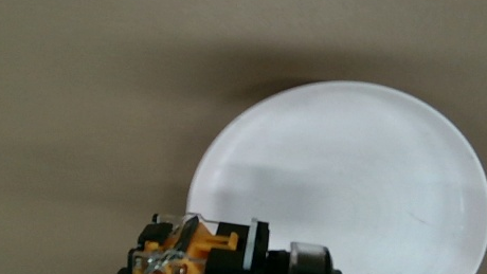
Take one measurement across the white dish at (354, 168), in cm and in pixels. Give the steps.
Actual span ≈ 17.2 cm
Edges: (238, 117), (482, 259)
Span in pixels = √((482 − 238)² + (259 − 117)²) = 282 px
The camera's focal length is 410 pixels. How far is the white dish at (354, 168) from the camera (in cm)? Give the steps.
Depth = focal length × actual span / span in pixels = 410 × 17.2 / 282 = 25.0 cm
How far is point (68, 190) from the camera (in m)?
0.279
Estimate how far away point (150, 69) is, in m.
0.251
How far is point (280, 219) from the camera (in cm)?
27.5
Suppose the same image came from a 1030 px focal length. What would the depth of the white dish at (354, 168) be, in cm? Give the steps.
Depth = focal length × actual span / span in pixels = 1030 × 17.2 / 282 = 62.8 cm
